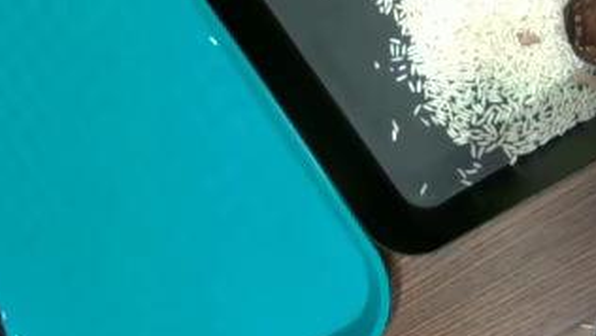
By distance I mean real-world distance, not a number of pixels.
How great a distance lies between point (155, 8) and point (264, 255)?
0.514 ft

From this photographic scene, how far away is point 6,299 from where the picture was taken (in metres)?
0.450

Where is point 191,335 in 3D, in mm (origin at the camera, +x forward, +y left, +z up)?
(394, 67, -104)

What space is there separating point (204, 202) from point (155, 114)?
2.38 inches

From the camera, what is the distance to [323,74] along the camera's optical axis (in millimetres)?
322

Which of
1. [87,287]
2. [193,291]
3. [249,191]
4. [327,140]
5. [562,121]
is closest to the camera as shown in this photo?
[562,121]

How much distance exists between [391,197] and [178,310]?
0.161 meters

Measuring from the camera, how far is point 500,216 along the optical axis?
0.280m

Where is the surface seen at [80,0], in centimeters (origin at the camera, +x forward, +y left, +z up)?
(36.6, 13.4, 10.2)

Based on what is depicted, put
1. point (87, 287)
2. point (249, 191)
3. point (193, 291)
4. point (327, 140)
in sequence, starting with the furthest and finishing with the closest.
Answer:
point (87, 287) → point (193, 291) → point (249, 191) → point (327, 140)

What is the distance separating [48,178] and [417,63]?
0.842ft

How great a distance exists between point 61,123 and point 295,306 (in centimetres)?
18.9

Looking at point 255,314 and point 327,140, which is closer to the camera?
point 327,140

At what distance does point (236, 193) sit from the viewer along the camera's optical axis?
1.172ft

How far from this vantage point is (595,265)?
296 mm

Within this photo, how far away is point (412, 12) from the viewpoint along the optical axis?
295 mm

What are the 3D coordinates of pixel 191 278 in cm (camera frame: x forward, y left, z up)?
(38.3, 6.5, -6.7)

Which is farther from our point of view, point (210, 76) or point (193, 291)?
point (193, 291)

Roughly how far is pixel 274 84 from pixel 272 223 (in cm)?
8.2

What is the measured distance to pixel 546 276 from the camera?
1.005ft

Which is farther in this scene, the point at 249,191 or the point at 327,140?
the point at 249,191

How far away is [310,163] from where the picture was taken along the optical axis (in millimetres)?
321

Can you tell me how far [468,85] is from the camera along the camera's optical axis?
29.4 centimetres
